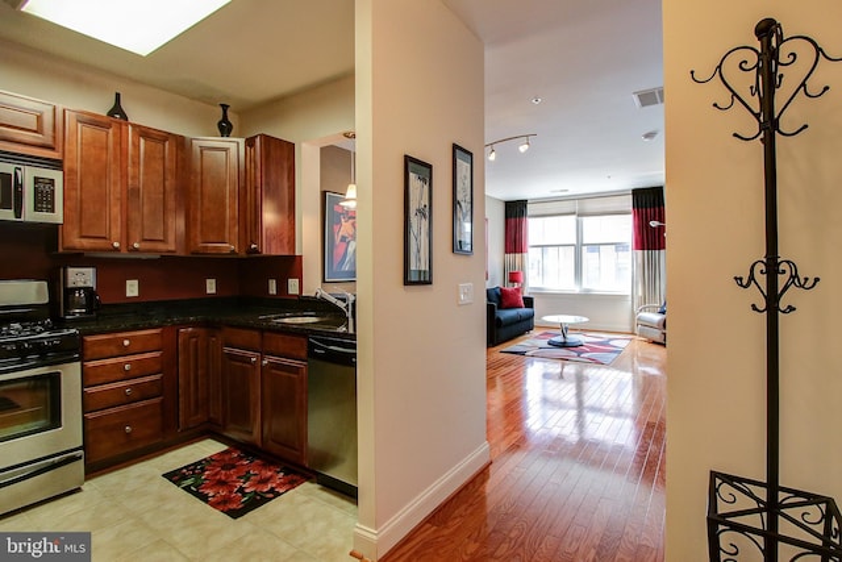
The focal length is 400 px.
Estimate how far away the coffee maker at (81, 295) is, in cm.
267.0
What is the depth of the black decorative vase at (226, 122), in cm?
327.3
